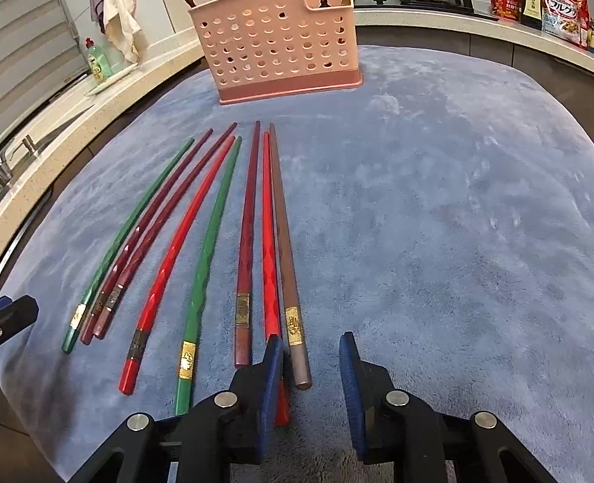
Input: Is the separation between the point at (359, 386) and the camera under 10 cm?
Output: yes
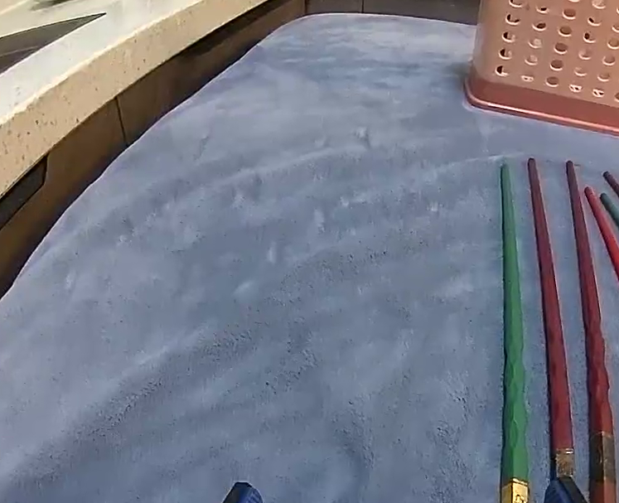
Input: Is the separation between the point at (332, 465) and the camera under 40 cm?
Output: yes
